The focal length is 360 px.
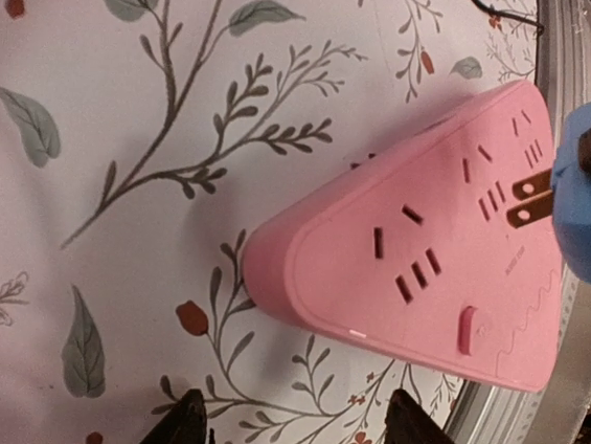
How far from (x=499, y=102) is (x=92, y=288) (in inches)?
5.72

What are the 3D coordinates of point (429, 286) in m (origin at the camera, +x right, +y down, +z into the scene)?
(0.035, 0.017, 0.089)

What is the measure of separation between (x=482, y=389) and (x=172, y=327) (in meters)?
0.197

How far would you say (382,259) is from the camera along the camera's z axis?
0.083 meters

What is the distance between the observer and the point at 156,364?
0.293 ft

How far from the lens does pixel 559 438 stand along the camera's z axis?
0.340 metres

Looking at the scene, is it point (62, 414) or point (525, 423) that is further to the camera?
point (525, 423)

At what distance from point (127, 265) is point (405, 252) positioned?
71mm

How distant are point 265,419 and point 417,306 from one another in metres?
0.065

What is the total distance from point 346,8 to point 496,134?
0.069 m

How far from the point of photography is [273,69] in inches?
3.96

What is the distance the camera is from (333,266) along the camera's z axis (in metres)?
0.077

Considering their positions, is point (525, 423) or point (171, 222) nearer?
point (171, 222)

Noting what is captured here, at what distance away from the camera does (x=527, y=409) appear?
0.752 ft

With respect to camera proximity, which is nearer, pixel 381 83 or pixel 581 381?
pixel 381 83

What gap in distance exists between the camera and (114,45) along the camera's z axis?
0.254 ft

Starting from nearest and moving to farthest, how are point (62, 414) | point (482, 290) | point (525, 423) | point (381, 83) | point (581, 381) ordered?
1. point (62, 414)
2. point (482, 290)
3. point (381, 83)
4. point (525, 423)
5. point (581, 381)

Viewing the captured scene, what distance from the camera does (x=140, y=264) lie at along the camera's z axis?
86 millimetres

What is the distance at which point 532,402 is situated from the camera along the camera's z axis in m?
0.233

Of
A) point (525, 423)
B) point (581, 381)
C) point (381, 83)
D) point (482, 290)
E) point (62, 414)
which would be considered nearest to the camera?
point (62, 414)

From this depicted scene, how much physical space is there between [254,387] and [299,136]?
0.263ft

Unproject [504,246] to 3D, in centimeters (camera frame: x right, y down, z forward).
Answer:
(7.0, 0.8, 10.5)

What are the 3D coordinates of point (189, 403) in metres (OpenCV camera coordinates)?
(-0.027, 0.047, 0.081)
